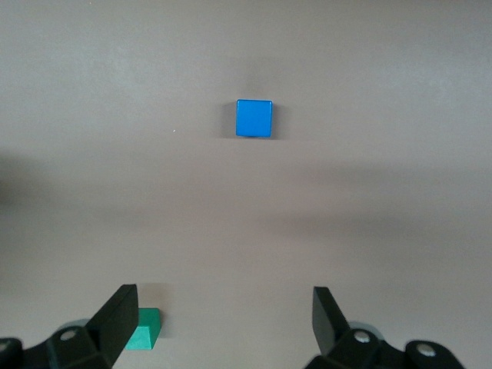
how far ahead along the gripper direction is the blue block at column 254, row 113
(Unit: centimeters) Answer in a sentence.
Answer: Ignoring sideways offset, the blue block at column 254, row 113 is ahead of the fingertips along the tool axis by 26.9 cm.
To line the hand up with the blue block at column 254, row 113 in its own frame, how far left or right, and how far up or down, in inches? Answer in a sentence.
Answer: The in-plane displacement from the gripper axis to the blue block at column 254, row 113 amounts to 0.9 in right and 5.1 in up.
